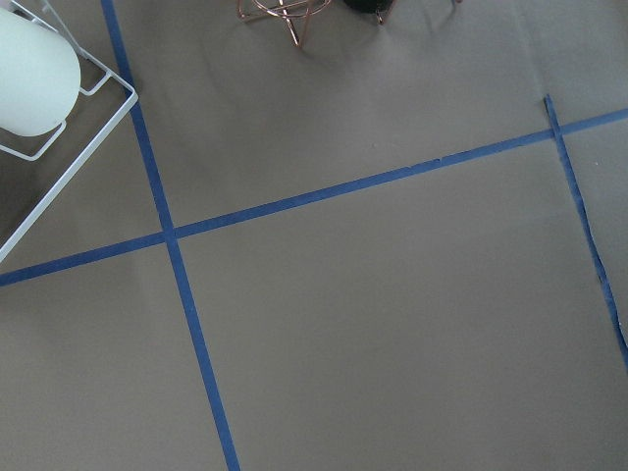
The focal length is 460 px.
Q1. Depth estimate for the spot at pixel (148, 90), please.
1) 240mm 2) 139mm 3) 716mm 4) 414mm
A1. 4

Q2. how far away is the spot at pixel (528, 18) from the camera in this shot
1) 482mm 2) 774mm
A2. 1

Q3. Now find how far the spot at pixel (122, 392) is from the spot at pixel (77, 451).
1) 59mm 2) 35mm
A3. 1

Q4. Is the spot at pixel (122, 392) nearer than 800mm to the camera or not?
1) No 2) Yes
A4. 2

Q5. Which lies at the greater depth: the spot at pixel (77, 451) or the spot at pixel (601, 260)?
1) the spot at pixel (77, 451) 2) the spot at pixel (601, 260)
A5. 2

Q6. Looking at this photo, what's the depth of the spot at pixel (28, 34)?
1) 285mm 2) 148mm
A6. 1

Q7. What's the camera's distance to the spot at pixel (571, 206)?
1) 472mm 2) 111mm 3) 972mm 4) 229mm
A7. 1

